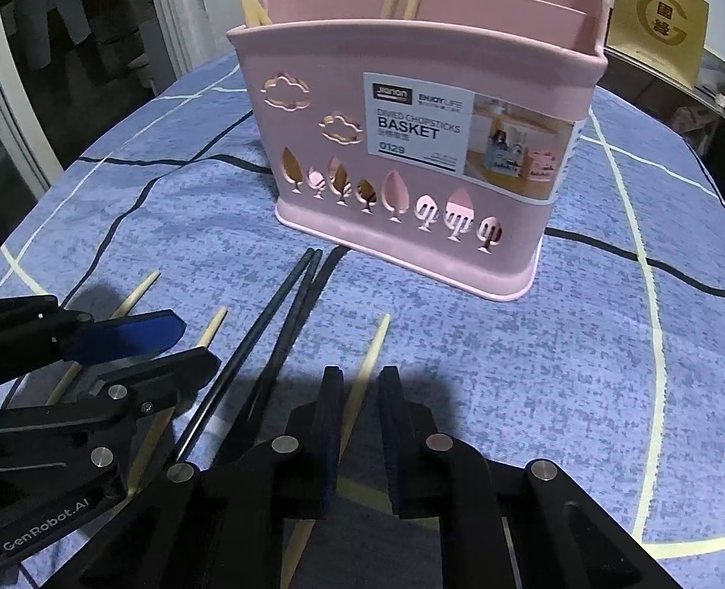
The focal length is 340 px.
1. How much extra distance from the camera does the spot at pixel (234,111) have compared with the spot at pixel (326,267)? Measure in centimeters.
approx. 13.1 cm
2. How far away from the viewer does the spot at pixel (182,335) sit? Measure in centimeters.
approx. 14.6 cm
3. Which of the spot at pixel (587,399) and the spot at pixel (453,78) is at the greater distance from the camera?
the spot at pixel (587,399)
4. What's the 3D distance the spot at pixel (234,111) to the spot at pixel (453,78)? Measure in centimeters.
approx. 28.7 cm
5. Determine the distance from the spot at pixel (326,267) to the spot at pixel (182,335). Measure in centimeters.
approx. 7.7 cm
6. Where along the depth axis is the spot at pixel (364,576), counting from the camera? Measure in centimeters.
approx. 8.5 cm
